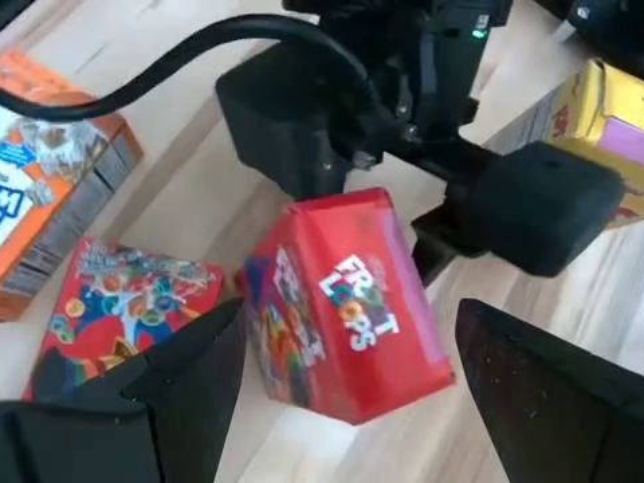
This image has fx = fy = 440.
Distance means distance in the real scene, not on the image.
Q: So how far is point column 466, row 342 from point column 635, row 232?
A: 30.0 centimeters.
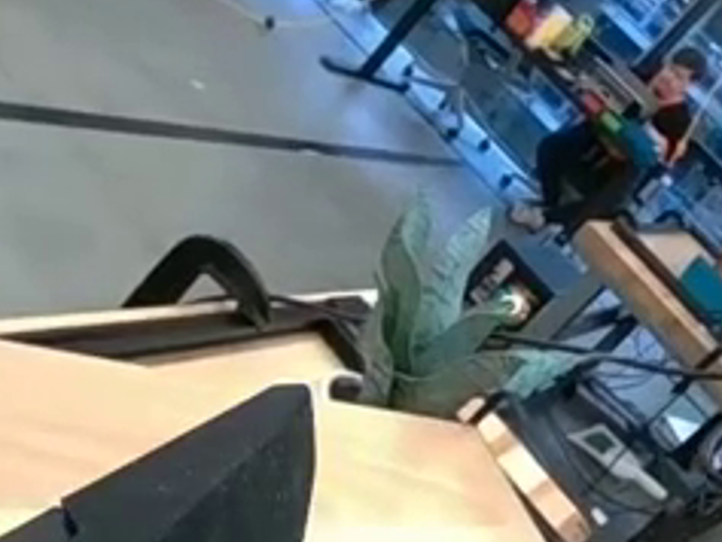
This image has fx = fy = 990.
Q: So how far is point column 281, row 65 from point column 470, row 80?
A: 86.7 centimeters.
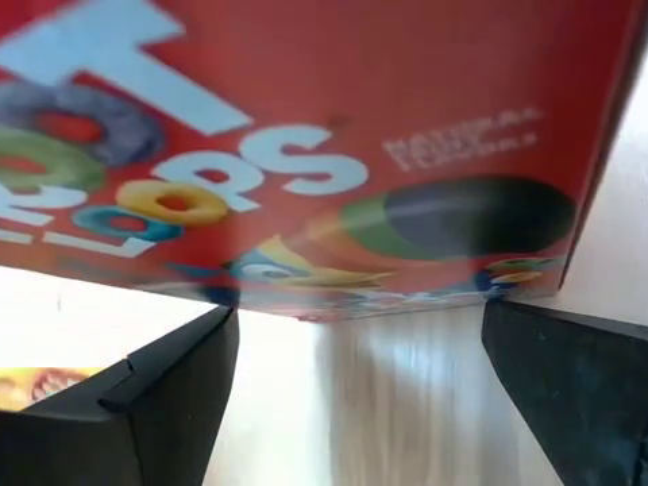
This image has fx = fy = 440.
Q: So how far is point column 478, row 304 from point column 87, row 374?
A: 15.0 centimeters.
